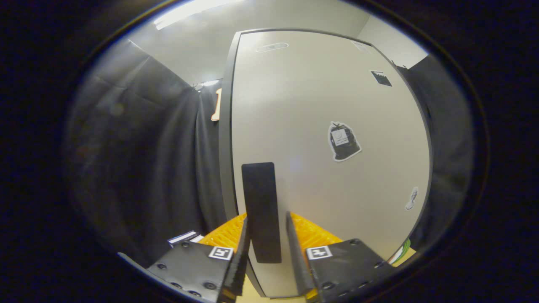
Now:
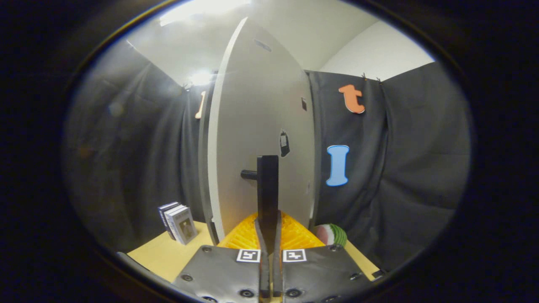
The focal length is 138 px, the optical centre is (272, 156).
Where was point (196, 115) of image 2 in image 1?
[212, 117]
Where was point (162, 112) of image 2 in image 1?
[169, 113]
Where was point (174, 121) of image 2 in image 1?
[185, 123]
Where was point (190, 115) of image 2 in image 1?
[205, 117]
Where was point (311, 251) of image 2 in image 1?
on the gripper
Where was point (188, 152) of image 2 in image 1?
[204, 159]
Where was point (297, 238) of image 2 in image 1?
on the gripper
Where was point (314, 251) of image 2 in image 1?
on the gripper
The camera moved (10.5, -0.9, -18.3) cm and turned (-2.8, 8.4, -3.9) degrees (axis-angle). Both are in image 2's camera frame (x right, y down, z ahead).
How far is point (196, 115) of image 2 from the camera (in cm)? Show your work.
Match in image 1: (212, 117)
Lens distortion: too large to triangulate
Depth ~ 89.9 cm
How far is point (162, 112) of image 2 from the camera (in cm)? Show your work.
Match in image 1: (169, 113)
Lens distortion: too large to triangulate
Depth ~ 66.7 cm
